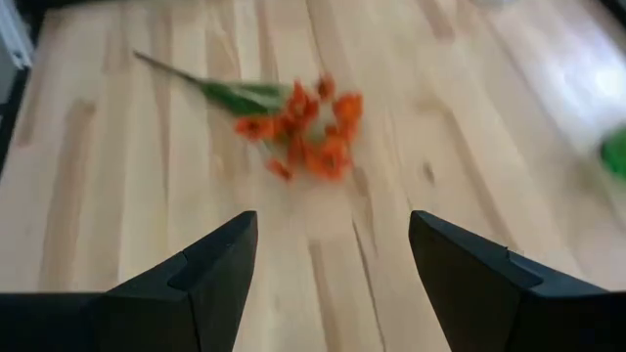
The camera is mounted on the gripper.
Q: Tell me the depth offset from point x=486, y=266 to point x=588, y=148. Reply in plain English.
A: Behind point x=486, y=266, at a greater camera distance, sits point x=588, y=148, by 238mm.
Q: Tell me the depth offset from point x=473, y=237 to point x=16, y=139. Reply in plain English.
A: Behind point x=473, y=237, at a greater camera distance, sits point x=16, y=139, by 278mm.
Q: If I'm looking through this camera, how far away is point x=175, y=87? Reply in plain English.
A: The range from the camera to point x=175, y=87 is 379mm.
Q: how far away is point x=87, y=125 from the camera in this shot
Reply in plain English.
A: From the lens, point x=87, y=125 is about 364mm away.
